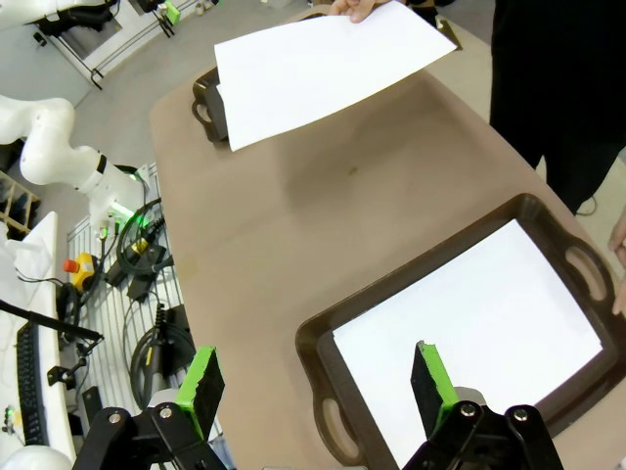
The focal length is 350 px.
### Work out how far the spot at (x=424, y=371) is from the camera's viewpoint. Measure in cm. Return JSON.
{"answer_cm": 11.7}

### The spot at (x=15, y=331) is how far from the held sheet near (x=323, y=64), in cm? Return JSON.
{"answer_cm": 118.7}

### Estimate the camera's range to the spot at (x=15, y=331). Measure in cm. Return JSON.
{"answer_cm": 82.9}

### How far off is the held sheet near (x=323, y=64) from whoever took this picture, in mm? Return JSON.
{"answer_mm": 442}

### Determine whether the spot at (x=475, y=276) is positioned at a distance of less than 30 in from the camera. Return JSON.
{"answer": true}

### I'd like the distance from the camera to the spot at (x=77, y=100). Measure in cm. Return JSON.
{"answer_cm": 358.4}

